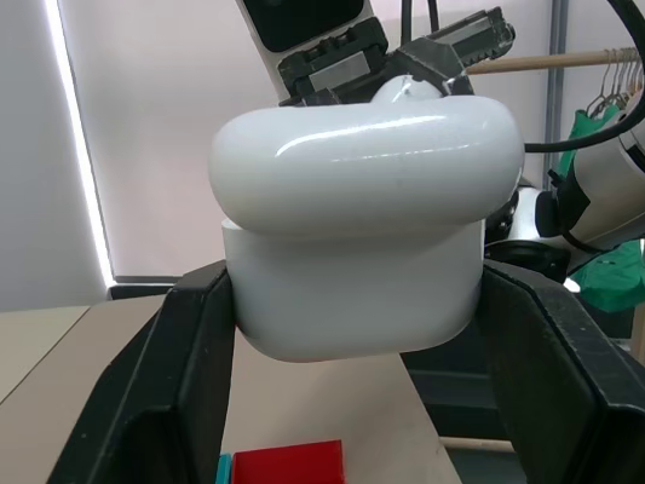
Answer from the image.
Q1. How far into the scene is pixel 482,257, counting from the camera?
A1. 9.4 centimetres

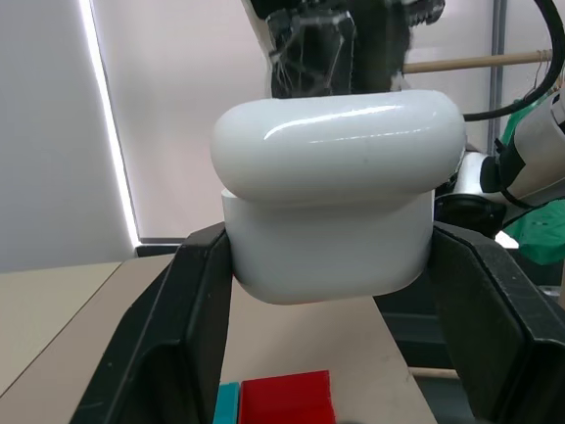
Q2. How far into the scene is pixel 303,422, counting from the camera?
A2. 29.1 centimetres

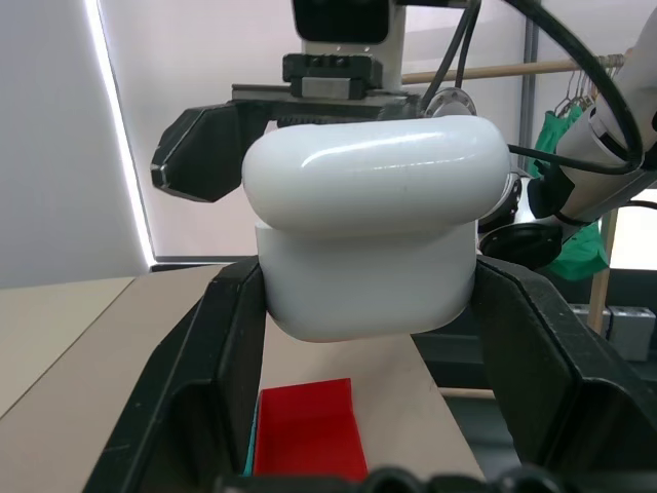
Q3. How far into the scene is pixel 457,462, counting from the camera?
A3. 26.1 centimetres

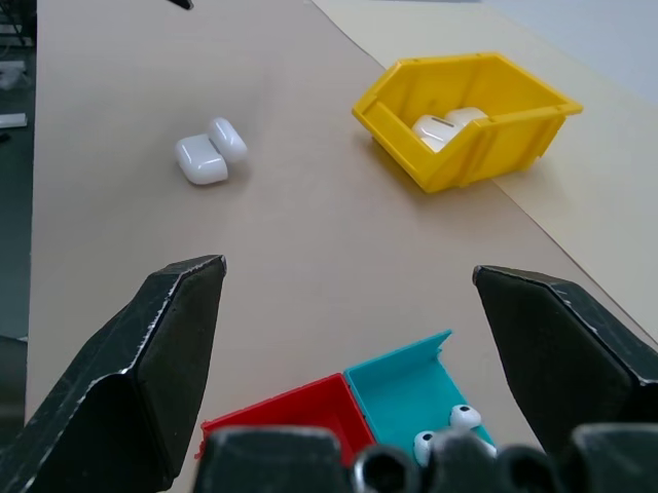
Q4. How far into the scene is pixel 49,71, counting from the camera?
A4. 39.8 centimetres

